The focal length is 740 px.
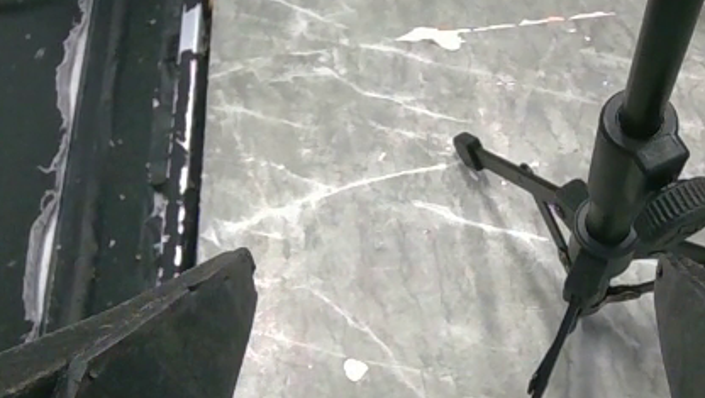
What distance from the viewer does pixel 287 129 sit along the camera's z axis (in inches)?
15.03

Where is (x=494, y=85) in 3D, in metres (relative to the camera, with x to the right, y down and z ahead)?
(0.073, -0.058, 0.368)

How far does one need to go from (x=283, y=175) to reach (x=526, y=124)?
122 mm

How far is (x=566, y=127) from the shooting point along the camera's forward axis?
350mm

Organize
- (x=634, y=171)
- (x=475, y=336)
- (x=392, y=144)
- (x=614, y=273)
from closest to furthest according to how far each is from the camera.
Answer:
(x=634, y=171), (x=614, y=273), (x=475, y=336), (x=392, y=144)

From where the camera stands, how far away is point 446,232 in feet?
1.12

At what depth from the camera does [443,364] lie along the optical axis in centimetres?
31.6

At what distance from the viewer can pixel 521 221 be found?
1.101ft

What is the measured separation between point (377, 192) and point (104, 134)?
146 millimetres

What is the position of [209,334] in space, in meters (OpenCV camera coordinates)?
(-0.024, 0.023, 0.133)

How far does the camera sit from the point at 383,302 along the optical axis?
1.093 feet

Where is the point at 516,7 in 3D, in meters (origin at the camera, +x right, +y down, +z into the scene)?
(0.088, -0.103, 0.386)

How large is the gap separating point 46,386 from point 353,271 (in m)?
0.26

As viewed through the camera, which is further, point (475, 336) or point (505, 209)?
point (505, 209)

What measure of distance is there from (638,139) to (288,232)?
218 mm

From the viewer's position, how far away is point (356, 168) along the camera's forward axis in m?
0.36

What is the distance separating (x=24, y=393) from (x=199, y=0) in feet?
1.22

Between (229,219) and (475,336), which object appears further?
(229,219)

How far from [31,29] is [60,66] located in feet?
0.12

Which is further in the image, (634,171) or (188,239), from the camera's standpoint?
(188,239)

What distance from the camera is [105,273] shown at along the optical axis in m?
0.37

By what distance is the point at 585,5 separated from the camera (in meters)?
0.38

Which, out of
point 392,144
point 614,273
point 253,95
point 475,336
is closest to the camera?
point 614,273
